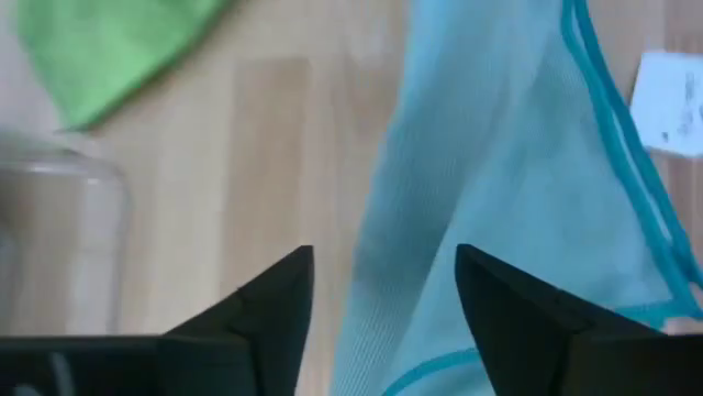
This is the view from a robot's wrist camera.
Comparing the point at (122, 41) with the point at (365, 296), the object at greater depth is the point at (122, 41).
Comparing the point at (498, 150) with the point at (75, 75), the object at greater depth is the point at (75, 75).
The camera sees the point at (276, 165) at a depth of 8.3 inches.
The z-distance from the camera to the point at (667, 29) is 7.0 inches.
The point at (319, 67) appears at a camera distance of 8.3 inches.
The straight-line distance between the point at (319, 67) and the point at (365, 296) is 5.3 inches.
